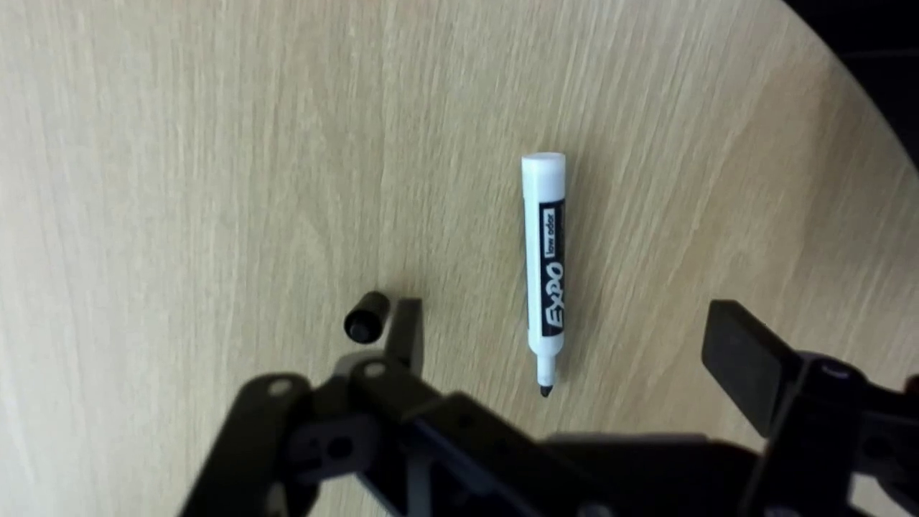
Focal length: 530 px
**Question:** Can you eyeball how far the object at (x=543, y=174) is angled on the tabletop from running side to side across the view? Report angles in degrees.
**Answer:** 86°

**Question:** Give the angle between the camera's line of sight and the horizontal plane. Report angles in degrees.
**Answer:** 69°

